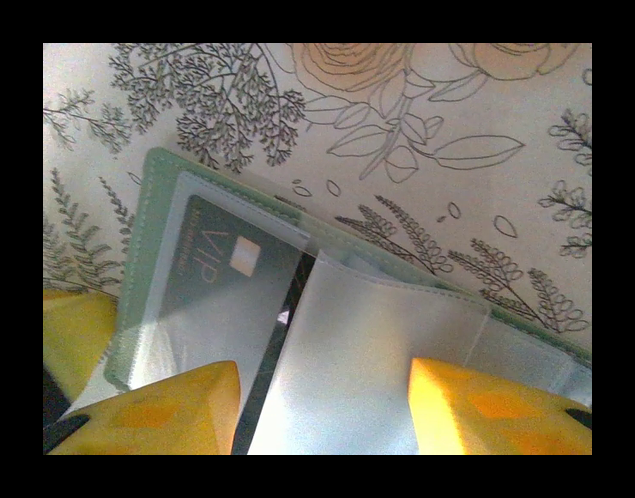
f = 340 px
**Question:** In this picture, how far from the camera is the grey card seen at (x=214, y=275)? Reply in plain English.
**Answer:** The camera is 12.1 cm from the grey card seen at (x=214, y=275).

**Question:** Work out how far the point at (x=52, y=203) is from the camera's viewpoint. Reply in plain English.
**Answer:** I'd estimate 14.9 cm.

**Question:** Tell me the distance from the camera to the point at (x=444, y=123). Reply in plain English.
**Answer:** Around 8.7 cm.

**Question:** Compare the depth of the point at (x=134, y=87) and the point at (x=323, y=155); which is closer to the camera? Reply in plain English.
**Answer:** The point at (x=323, y=155), by the look of it.

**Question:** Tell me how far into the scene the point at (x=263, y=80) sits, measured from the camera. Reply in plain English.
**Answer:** 10.2 cm from the camera.

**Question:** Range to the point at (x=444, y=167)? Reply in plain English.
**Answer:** Depth: 8.9 cm.

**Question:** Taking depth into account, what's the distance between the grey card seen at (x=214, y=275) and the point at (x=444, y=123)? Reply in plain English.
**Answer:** About 8.9 cm, straight-line.

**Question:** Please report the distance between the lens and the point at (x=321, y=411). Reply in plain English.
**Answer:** That's 10.7 cm.

